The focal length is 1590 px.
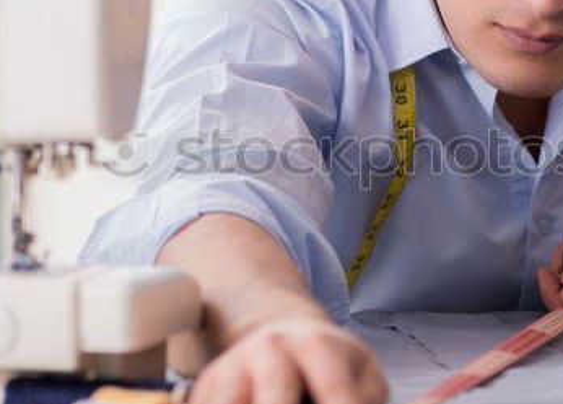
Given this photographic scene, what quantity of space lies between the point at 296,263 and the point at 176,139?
183 millimetres

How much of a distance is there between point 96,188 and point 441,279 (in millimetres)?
3101

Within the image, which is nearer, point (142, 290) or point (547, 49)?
point (142, 290)

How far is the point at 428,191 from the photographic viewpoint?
6.41 feet

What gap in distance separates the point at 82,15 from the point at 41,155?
13 centimetres

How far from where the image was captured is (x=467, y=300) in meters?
2.00

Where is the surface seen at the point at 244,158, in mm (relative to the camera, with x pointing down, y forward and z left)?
(-42, 1552, 36)

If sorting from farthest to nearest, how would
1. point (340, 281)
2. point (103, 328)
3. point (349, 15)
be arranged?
point (349, 15) > point (340, 281) > point (103, 328)

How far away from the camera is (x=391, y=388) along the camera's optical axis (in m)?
1.21

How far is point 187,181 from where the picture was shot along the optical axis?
4.87 feet

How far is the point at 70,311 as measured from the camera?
1.20 m

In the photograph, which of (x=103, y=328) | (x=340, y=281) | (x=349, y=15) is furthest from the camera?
(x=349, y=15)

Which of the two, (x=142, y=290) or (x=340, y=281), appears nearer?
(x=142, y=290)

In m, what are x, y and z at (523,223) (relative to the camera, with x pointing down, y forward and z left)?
(0.03, 1.97, -0.30)

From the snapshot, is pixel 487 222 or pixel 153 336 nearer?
pixel 153 336

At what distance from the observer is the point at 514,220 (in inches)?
77.7

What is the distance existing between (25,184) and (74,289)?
17 cm

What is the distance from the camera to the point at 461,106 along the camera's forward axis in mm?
1940

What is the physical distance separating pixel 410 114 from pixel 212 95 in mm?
387

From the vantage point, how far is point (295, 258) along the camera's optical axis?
148 centimetres

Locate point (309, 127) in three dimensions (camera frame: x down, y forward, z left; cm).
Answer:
(-8, 180, -3)

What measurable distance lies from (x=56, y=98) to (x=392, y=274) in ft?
2.55

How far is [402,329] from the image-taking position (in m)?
1.66
